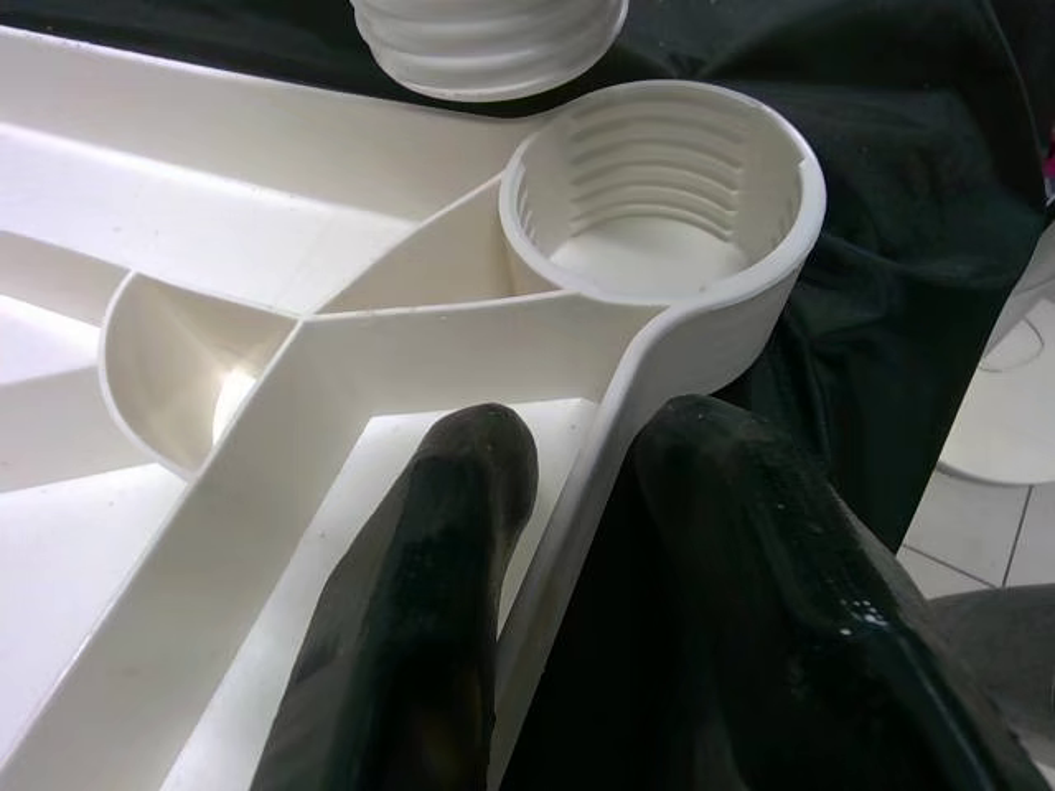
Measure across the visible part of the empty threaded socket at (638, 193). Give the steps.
Physical size ≈ 5.7 cm
Endpoints: (500, 193), (805, 193)
Size in pixels = 805 - 500 = 305 px
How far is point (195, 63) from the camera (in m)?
0.169
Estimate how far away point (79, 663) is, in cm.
9.5
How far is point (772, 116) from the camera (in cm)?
12.6
